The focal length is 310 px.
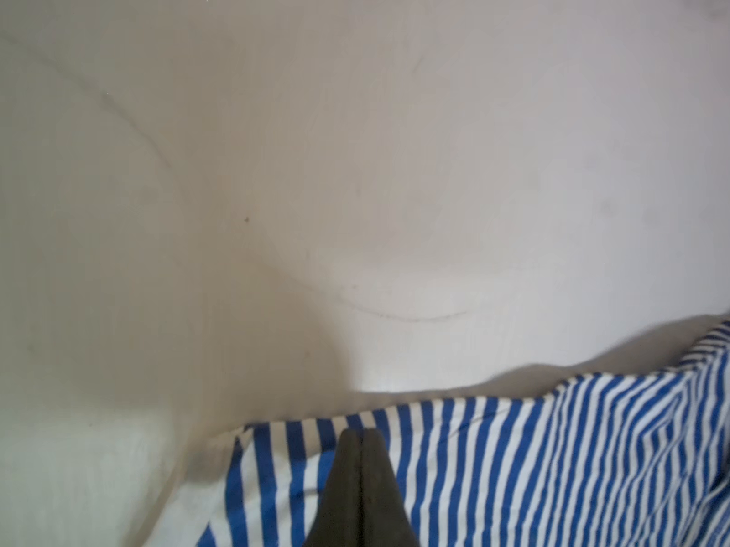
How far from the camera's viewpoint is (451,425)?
0.387 ft

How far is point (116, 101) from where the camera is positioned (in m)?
0.073

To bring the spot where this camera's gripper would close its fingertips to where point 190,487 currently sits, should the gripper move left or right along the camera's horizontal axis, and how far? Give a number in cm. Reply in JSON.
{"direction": "left", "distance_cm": 5.2}

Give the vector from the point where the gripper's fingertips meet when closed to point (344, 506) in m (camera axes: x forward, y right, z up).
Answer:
(-0.030, -0.003, 0.005)

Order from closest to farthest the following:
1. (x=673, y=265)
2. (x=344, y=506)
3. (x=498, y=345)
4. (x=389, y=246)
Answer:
(x=344, y=506), (x=389, y=246), (x=498, y=345), (x=673, y=265)

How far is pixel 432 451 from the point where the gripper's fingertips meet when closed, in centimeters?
3.8

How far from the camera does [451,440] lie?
120 millimetres

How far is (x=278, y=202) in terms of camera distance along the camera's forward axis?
0.287 ft

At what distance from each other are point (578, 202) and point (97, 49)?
15.4cm

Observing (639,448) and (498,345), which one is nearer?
(498,345)

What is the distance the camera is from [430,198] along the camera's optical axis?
0.330 ft

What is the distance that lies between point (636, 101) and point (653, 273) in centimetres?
7.1

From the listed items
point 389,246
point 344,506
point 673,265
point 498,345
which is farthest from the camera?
point 673,265

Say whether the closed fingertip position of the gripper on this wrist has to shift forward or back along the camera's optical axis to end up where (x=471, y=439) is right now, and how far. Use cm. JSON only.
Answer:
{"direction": "forward", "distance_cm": 2.9}

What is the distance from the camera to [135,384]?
0.086m

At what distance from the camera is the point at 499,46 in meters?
0.097

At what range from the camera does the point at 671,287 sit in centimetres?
14.5

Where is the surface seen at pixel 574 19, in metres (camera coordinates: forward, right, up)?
(0.103, 0.070, 0.080)

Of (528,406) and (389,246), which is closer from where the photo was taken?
(389,246)

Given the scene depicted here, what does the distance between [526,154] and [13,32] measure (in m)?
0.140

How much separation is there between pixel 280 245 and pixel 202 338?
34 millimetres

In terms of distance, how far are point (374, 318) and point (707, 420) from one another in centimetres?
21.3

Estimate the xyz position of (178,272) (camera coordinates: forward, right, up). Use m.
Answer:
(0.084, -0.051, 0.000)

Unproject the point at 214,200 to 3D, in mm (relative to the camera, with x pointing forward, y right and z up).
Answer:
(83, -41, 18)

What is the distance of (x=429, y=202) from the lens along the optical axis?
101 millimetres

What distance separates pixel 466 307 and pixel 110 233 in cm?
11.0
